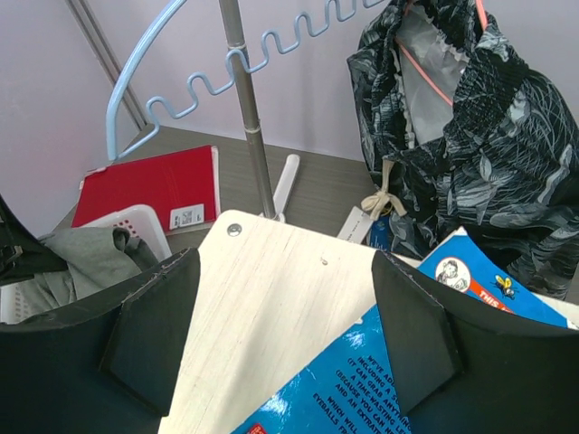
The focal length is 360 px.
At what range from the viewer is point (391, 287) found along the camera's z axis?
0.12 m

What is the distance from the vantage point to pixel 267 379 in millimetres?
214

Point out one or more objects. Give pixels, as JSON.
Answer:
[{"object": "pink hanger", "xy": [422, 73]}]

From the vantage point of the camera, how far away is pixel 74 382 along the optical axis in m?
0.07

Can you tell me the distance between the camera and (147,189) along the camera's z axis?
2.644 feet

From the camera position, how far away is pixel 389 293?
127mm

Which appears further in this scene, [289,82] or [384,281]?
[289,82]

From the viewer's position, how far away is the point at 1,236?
0.37 metres

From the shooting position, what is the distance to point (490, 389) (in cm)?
6.3

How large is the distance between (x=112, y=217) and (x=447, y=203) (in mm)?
553

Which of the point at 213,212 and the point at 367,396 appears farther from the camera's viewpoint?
the point at 213,212

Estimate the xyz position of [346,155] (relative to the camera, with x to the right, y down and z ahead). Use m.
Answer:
(0.127, -0.139, 0.813)

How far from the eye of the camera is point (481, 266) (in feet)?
0.71

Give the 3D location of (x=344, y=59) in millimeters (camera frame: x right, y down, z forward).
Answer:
(96, -282, 631)

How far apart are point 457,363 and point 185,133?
3.083 ft

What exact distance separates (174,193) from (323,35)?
44.8 centimetres

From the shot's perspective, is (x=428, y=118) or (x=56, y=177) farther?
(x=56, y=177)

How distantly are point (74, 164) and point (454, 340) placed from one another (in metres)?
0.94
